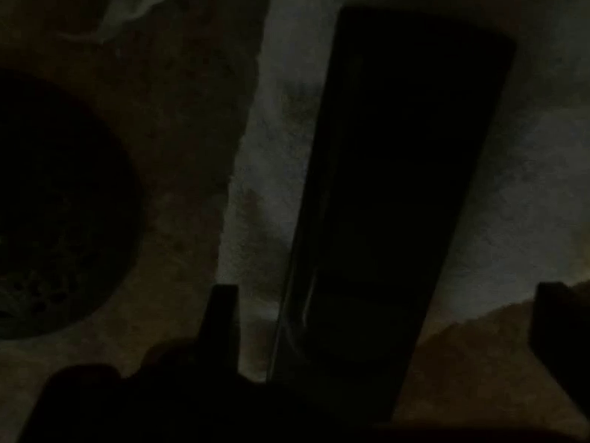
the surface at (x=98, y=273) depth value (cm) = 18.9
more distant of the surface at (x=372, y=403) / the surface at (x=538, y=417) = surface at (x=538, y=417)
additional distance the surface at (x=286, y=290) beyond the surface at (x=495, y=7) (cm) = 3.3
